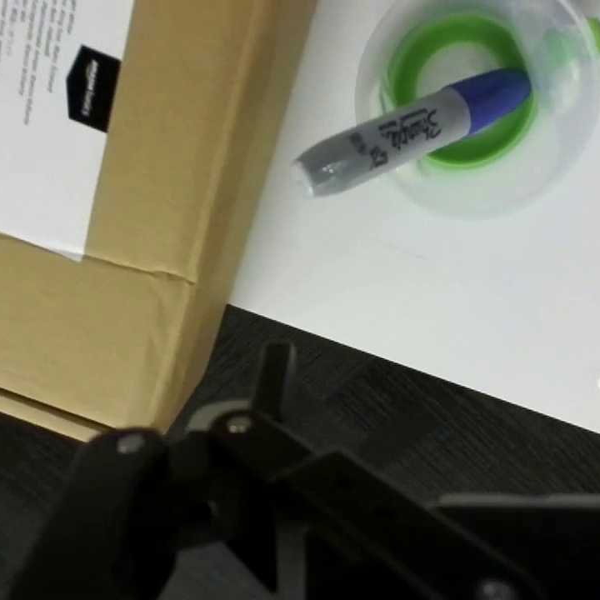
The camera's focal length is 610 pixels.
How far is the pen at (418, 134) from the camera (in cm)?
23.9
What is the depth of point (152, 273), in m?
0.25
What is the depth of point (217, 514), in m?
0.12
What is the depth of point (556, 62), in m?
0.27
